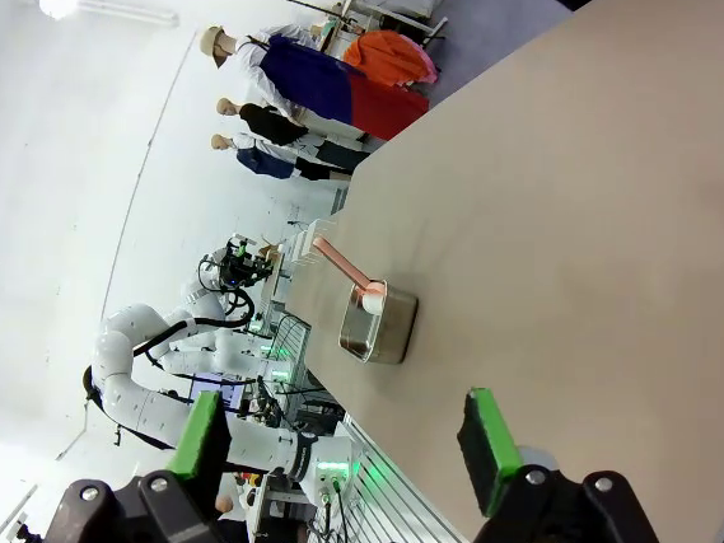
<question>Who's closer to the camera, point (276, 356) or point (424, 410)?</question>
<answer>Pretty sure it's point (424, 410).</answer>
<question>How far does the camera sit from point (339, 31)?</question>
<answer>About 146.7 in from the camera.</answer>
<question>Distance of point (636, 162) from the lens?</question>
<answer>13.2 in, roughly.</answer>
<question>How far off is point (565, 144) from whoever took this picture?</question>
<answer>I'd estimate 17.1 in.</answer>
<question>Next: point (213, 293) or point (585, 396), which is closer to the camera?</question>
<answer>Point (585, 396).</answer>
